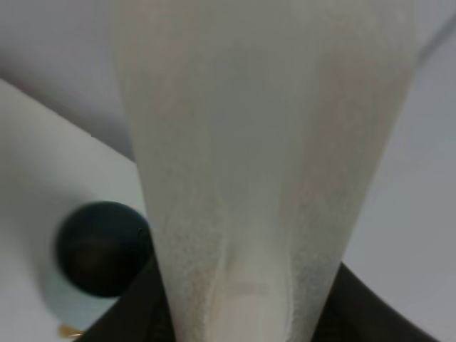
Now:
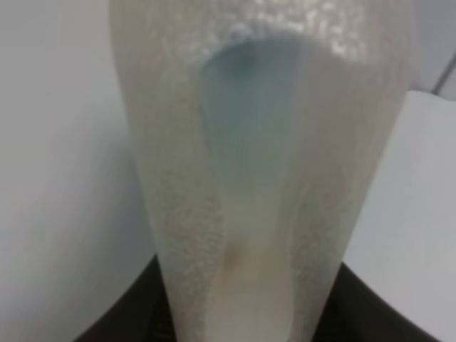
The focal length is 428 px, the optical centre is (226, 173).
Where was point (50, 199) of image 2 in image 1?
out of view
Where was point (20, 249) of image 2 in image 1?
out of view
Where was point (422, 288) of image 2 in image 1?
out of view
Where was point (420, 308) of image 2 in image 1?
out of view
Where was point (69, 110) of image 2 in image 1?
out of view
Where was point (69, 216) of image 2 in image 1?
out of view
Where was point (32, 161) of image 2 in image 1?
out of view
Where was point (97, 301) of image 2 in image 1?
out of view
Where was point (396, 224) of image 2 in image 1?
out of view
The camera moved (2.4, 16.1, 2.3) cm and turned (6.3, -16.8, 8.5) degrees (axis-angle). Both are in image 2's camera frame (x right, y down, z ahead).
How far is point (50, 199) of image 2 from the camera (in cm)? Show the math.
Match in image 1: out of view, so can't triangulate
Depth by eye: about 28.4 cm
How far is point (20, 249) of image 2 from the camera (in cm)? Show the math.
Match in image 1: out of view, so can't triangulate
Depth by eye: about 25.8 cm
